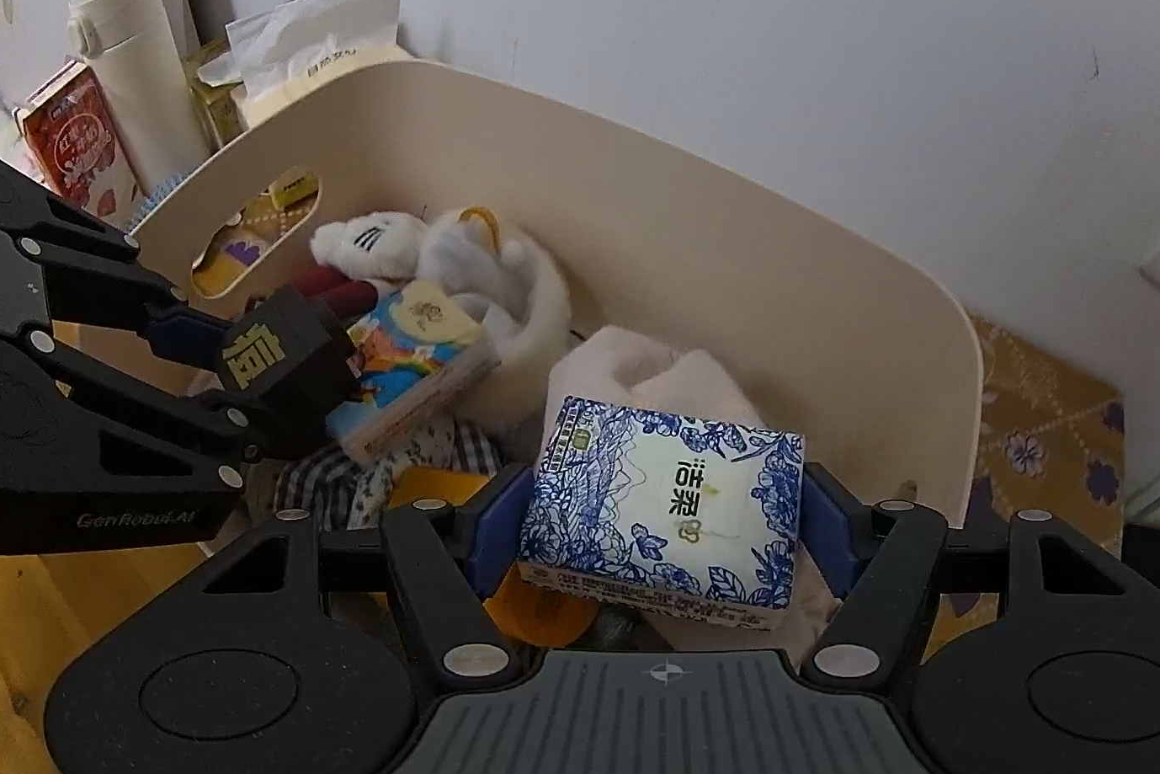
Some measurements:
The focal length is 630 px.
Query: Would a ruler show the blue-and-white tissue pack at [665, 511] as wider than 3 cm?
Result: yes
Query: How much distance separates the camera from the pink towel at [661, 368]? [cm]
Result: ~20.4 cm
